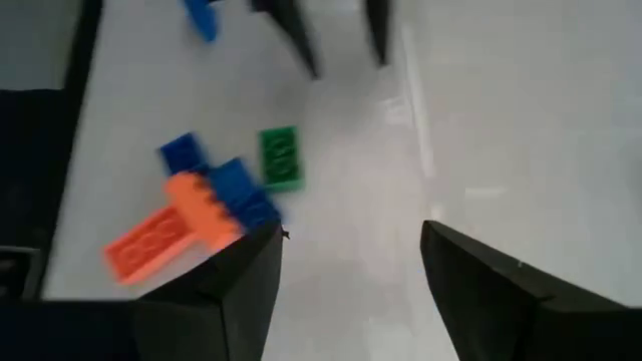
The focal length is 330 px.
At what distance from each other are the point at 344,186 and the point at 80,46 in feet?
0.991

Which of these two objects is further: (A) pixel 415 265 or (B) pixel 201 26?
(B) pixel 201 26

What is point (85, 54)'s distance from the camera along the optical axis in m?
0.322

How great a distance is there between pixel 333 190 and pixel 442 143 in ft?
0.332

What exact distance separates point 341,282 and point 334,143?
0.114 meters

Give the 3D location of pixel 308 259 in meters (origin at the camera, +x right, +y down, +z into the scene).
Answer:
(-0.009, 0.063, 0.255)

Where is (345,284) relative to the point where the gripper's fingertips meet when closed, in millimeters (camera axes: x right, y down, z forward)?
(9, 62, 139)

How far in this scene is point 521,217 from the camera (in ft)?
0.838

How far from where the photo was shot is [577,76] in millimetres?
287

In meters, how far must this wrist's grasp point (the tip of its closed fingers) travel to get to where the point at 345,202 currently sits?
0.157

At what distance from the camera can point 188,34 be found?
12.71 inches

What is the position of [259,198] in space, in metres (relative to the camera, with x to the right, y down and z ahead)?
(-0.046, 0.015, 0.249)

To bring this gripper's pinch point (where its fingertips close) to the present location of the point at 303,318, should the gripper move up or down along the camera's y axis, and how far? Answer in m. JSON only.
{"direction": "down", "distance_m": 0.086}

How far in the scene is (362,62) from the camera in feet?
0.993

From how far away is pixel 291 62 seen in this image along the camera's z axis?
0.307 metres

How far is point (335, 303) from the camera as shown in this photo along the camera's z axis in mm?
245

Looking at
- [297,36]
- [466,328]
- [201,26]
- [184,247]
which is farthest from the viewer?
[201,26]

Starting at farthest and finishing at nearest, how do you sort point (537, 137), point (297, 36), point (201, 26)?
1. point (201, 26)
2. point (537, 137)
3. point (297, 36)

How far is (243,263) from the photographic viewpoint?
0.232 feet

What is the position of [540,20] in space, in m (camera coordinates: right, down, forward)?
(0.209, -0.150, 0.306)

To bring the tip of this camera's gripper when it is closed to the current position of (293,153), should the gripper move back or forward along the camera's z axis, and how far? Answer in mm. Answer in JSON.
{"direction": "forward", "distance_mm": 149}

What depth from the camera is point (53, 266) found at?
0.263 meters

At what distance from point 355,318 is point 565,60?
0.293 metres

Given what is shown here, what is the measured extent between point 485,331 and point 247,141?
0.245 meters

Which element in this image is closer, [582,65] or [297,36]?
[297,36]

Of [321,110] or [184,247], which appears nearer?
[184,247]

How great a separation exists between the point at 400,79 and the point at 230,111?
0.518 ft
